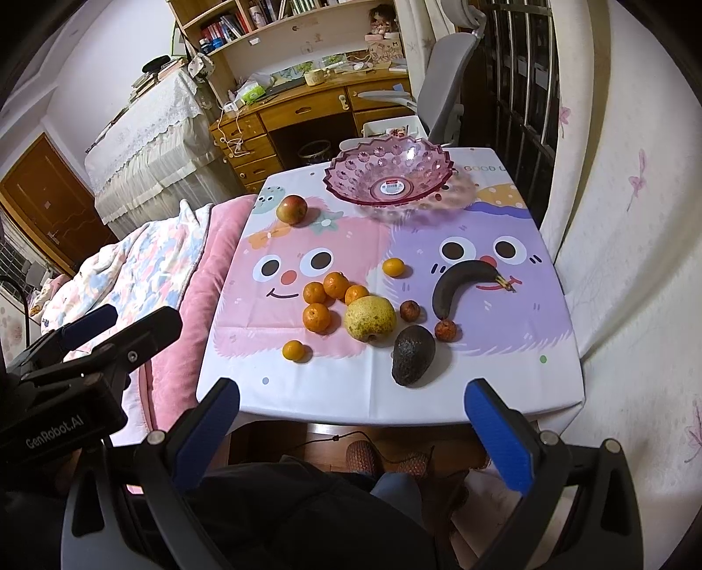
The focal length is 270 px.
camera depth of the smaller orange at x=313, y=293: 44 centimeters
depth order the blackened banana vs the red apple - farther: the red apple
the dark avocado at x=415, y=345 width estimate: 6 centimeters
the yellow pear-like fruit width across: 7 centimeters
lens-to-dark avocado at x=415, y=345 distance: 34 centimeters
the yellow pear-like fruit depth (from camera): 36 centimeters
